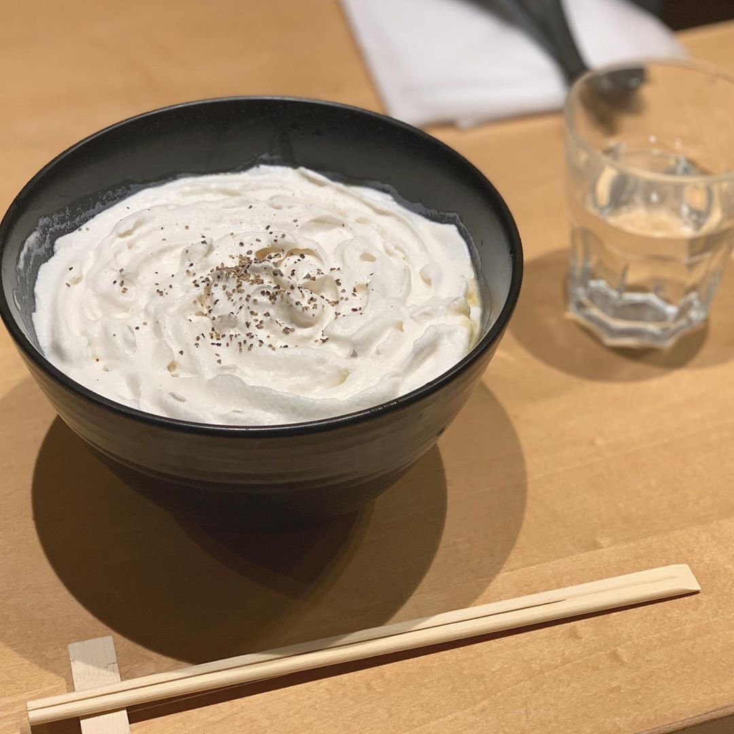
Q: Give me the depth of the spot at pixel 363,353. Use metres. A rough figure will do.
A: 0.46 m
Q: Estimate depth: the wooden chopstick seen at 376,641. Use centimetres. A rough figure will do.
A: 46 cm
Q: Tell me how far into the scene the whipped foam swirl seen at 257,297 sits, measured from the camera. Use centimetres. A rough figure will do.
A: 47 cm
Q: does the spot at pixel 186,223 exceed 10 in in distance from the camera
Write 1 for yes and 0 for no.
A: 1
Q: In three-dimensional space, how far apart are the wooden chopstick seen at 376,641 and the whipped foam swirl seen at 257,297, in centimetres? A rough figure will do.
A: 12 cm
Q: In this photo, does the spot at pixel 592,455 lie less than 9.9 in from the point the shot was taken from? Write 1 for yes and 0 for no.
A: 0
